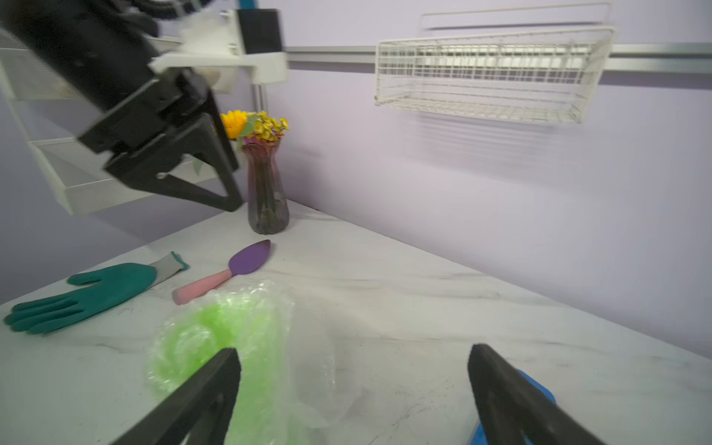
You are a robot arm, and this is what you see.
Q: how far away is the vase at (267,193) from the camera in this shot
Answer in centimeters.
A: Estimated at 61.1 cm.
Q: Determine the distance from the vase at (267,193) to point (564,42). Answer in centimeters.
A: Roughly 60.0 cm in a straight line.
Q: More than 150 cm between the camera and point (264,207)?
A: no
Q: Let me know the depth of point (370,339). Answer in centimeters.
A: About 40.0 cm.
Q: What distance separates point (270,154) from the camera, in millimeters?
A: I'd estimate 584 mm.
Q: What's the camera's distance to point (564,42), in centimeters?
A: Close to 36.2 cm.
